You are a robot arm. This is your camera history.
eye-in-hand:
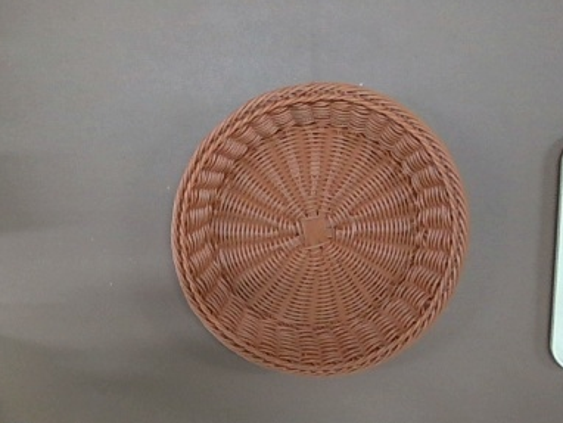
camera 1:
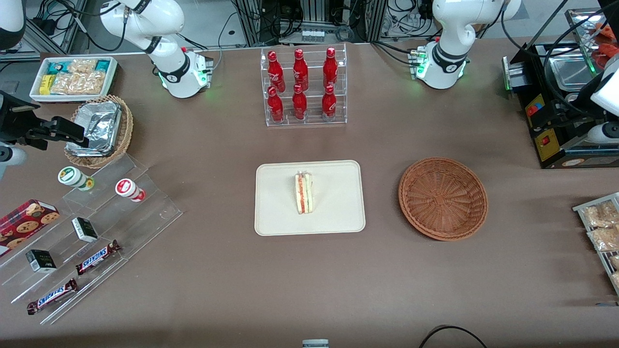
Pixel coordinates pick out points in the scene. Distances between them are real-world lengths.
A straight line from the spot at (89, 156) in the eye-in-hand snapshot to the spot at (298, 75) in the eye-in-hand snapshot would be twenty-four centimetres long.
